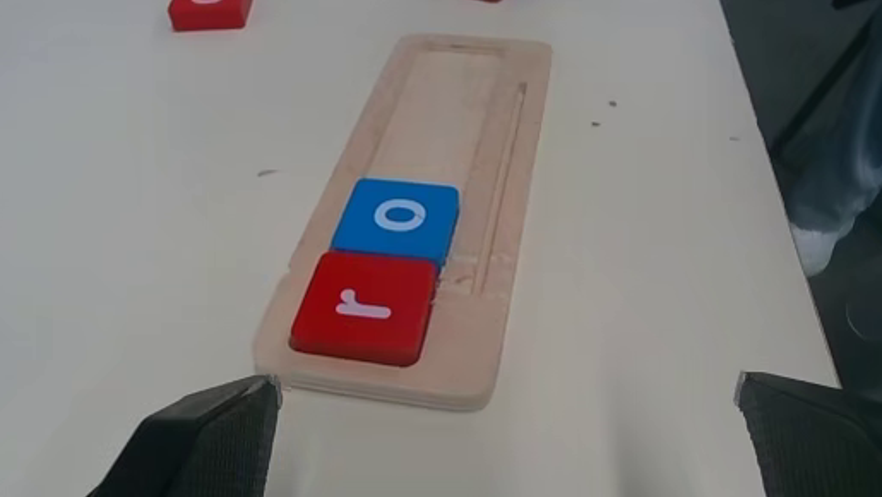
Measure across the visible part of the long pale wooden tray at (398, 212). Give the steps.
Physical size ≈ 6.0 cm
Edge pixels: (321, 199), (519, 233)
Size in pixels = √((519 − 321)² + (233 − 199)²) = 201 px
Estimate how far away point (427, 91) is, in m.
0.246
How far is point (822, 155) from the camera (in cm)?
100.1
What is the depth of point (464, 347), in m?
0.167
